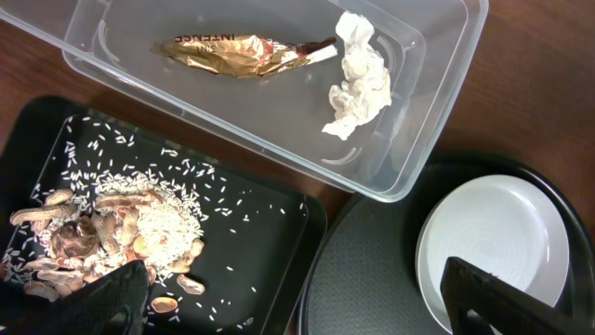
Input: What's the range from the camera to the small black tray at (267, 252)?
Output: ~31.1 cm.
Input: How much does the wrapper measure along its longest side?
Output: ~15.5 cm.
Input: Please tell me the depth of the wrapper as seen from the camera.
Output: ~27.8 cm.
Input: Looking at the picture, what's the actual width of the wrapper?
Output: ~3.6 cm.
